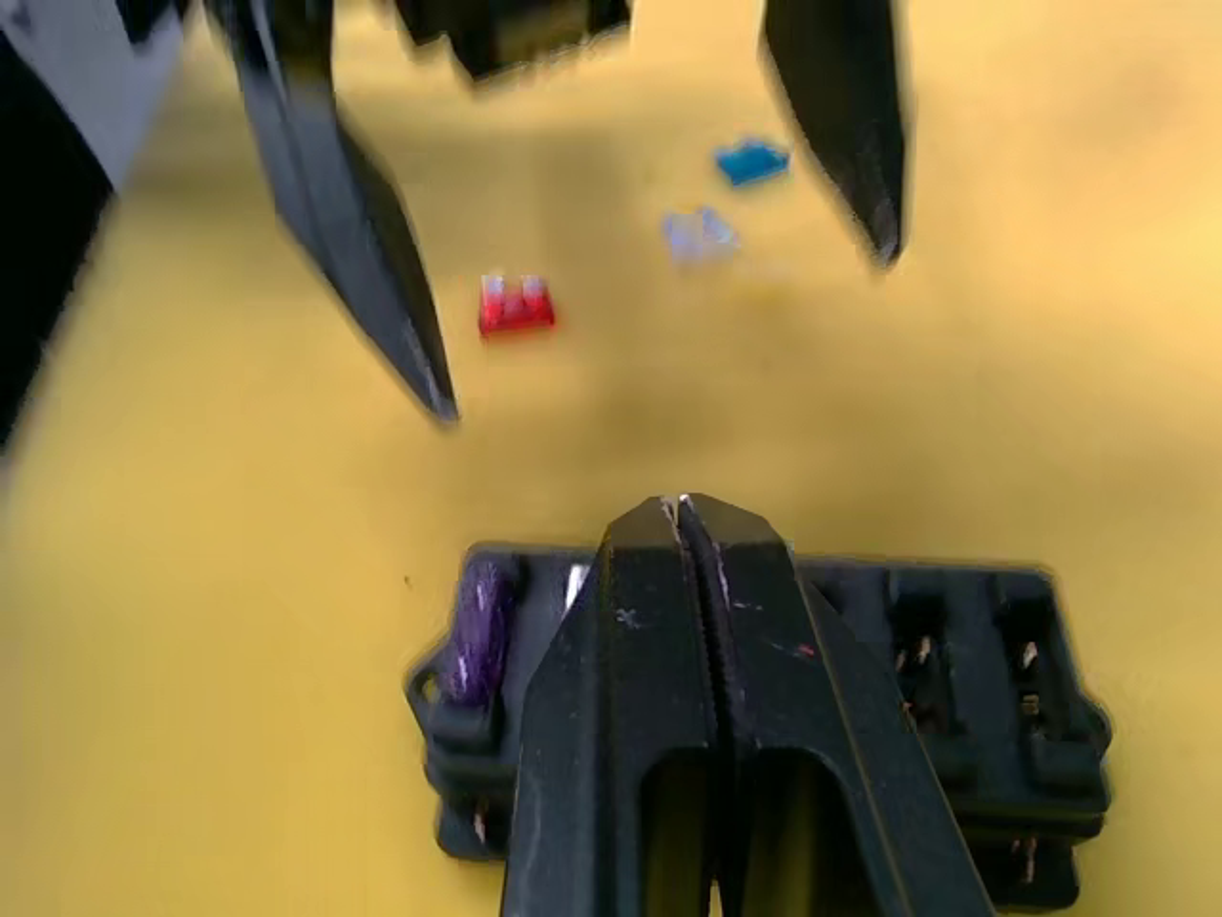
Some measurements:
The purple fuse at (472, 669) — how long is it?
It's 0.9 inches long.

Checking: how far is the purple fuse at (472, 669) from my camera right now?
It's about 4.1 inches away.

